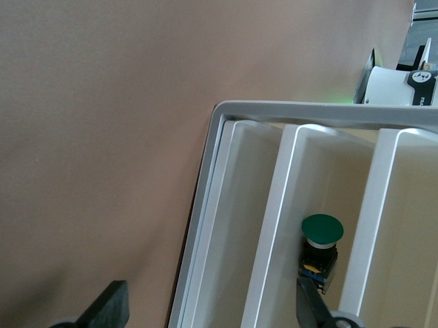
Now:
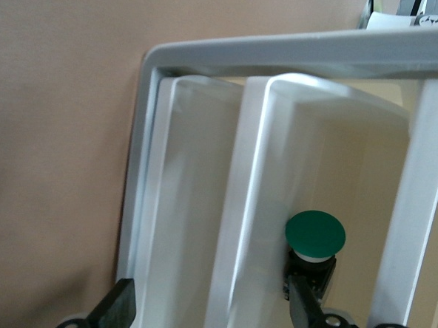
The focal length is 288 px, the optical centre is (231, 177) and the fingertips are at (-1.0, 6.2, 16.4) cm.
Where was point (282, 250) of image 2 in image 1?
[299, 240]
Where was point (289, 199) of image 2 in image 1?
[304, 206]
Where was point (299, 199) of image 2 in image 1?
[312, 206]
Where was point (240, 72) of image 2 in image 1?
[277, 121]
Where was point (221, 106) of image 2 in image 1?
[262, 141]
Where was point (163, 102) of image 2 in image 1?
[226, 136]
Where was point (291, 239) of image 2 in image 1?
[305, 232]
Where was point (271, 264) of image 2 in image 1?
[291, 250]
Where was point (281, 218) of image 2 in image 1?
[299, 218]
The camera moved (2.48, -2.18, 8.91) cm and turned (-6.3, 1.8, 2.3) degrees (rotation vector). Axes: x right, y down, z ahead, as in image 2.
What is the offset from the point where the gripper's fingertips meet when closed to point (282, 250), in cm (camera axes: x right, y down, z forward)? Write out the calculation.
Match in image 1: (299, 240)
Lens distortion: small
Corrected for the turn = (299, 240) rotated by (6.3, -1.8, -2.3) degrees = (290, 205)
Parallax in y = 205 - 250 = -45 px
Pixels from centre = 205 - 177 = 28 px
Depth = (focal length * move down - pixels from centre * move ahead) / parallax = (288 * (-2.18) - 28 * 8.91) / (-45) = (-627.84 - 249.48) / (-45) = -877.32 / (-45) = 19.5 cm
Right of the camera = (x - centre x) * depth / focal length = (282 - 231) * 19.5 / 288 = 3.5 cm
Down from the camera = (y - centre y) * depth / focal length = (250 - 177) * 19.5 / 288 = 4.9 cm
From the fingertips = (right, down, depth) - fingertips = (3.5, 4.9, 19.5) - (-1.0, 6.2, 16.4) = (4.5, -1.3, 3.1) cm
Would closing now pinch that exact spot? no
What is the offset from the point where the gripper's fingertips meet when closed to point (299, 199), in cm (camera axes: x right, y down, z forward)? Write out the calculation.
Match in image 1: (312, 206)
Lens distortion: small
Corrected for the turn = (312, 206) rotated by (6.3, -1.8, -2.3) degrees = (302, 171)
Parallax in y = 171 - 199 = -28 px
Pixels from centre = 171 - 177 = -6 px
Depth = (focal length * move down - pixels from centre * move ahead) / parallax = (288 * (-2.18) - (-6) * 8.91) / (-28) = (-627.84 - (-53.46)) / (-28) = -574.38 / (-28) = 20.5 cm
Right of the camera = (x - centre x) * depth / focal length = (299 - 231) * 20.5 / 288 = 4.8 cm
Down from the camera = (y - centre y) * depth / focal length = (199 - 177) * 20.5 / 288 = 1.6 cm
From the fingertips = (right, down, depth) - fingertips = (4.8, 1.6, 20.5) - (-1.0, 6.2, 16.4) = (5.8, -4.6, 4.1) cm
Would closing now pinch that exact spot? no
